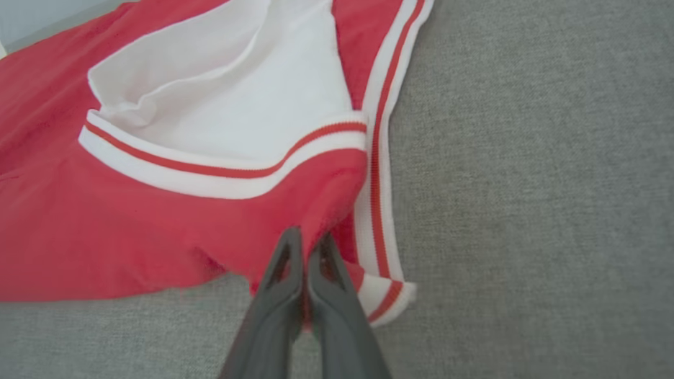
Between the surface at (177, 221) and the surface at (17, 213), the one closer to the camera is the surface at (177, 221).
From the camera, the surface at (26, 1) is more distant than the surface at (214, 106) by 304 millimetres.
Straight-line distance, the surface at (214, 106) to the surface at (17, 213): 125 millimetres.
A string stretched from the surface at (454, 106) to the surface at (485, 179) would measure 33 millimetres.
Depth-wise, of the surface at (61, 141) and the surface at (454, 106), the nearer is the surface at (454, 106).
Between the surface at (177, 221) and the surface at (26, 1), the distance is 586 millimetres.
